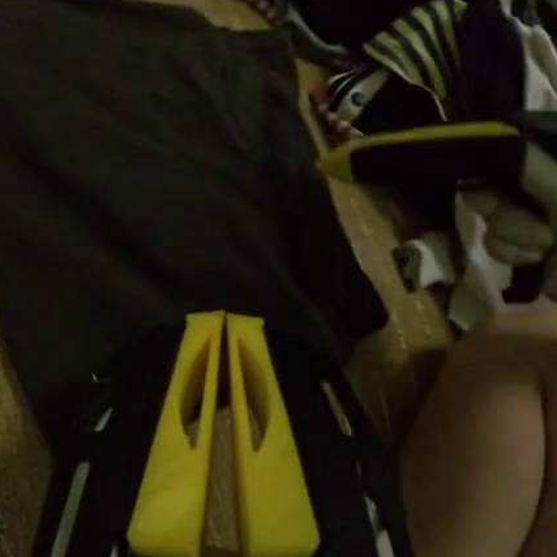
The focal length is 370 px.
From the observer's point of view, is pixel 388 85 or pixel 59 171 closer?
pixel 59 171

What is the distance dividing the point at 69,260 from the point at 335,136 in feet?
1.079

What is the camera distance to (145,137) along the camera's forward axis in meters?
0.259

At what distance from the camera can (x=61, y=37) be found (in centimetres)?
25.3

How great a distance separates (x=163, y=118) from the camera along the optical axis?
10.70 inches

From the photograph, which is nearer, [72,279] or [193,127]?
[72,279]

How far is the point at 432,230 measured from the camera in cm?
48.7

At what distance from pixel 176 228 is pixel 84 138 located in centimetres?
9.7

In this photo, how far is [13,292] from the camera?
0.614 feet

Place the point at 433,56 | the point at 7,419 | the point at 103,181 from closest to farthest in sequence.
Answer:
the point at 7,419 < the point at 103,181 < the point at 433,56

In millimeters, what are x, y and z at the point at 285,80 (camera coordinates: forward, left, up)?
(357, -11, 205)

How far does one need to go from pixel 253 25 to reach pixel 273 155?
253mm

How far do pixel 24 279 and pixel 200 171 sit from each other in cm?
14.9

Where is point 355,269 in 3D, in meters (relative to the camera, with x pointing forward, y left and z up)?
(0.335, -0.070, 0.009)

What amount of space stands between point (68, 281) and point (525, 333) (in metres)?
0.386

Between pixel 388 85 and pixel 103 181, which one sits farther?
pixel 388 85

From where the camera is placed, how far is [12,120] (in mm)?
212

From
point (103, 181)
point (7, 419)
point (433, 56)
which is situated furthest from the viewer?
point (433, 56)

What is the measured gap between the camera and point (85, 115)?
0.789 feet

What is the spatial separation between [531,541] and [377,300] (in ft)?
0.834

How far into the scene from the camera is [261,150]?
318mm

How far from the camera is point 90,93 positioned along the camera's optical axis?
248mm

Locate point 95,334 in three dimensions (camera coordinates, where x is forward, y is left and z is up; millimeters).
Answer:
(204, 111, -32)
